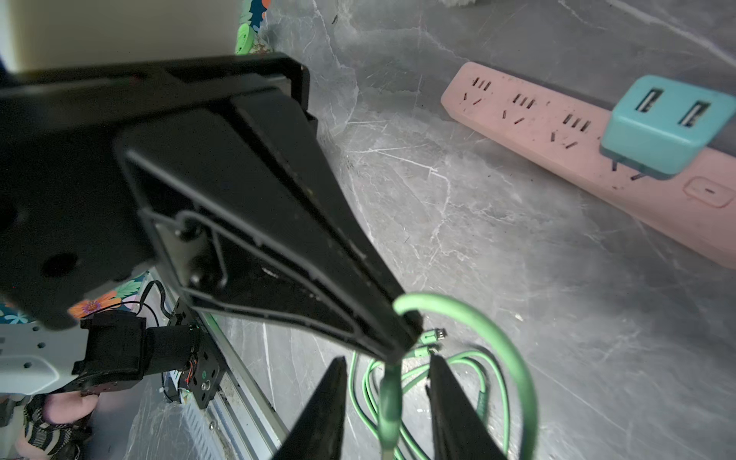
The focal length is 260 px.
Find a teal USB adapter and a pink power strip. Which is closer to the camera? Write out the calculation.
Teal USB adapter: at (661, 127), depth ≈ 12.3 cm
Pink power strip: at (557, 131), depth ≈ 18.8 cm
Comparison: 12.3 < 18.8
Closer to the camera: teal USB adapter
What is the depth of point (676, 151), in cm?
12.3
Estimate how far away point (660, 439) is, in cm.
15.2
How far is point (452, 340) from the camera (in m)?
0.226
